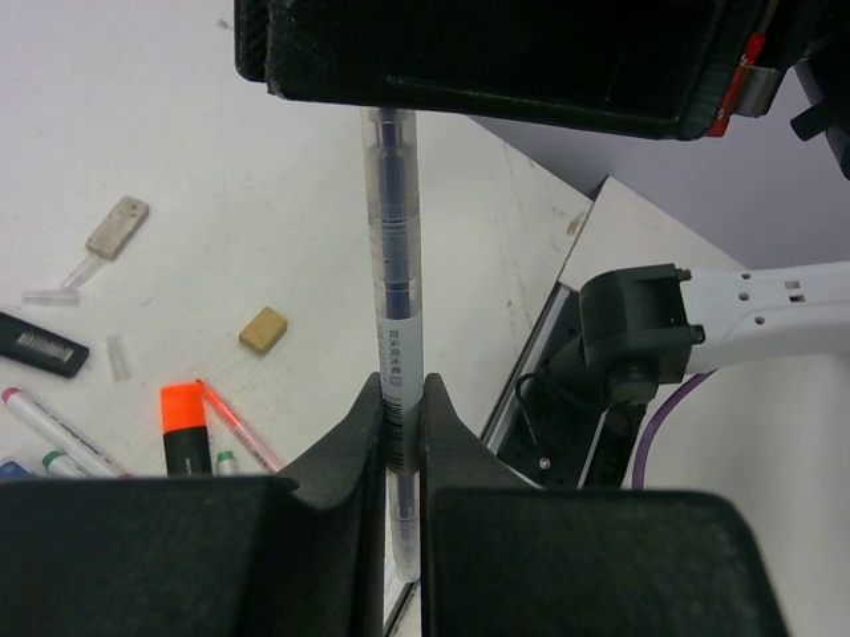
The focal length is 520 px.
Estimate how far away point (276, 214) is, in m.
0.46
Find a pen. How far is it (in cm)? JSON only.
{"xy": [388, 126], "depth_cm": 9.5}
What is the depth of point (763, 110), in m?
0.10
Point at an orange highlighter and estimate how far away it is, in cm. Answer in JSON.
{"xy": [183, 421], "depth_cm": 34.4}
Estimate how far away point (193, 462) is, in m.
0.34
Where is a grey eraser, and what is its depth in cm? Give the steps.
Pixel: (128, 215)
Endpoints: (97, 254), (138, 200)
Apparent size = √((138 - 97)² + (254 - 200)²) = 68 px
Real size ≈ 5.4 cm
Distance from the camera = focal length × real size / apparent size = 520 × 5.4 / 68 = 41.3 cm
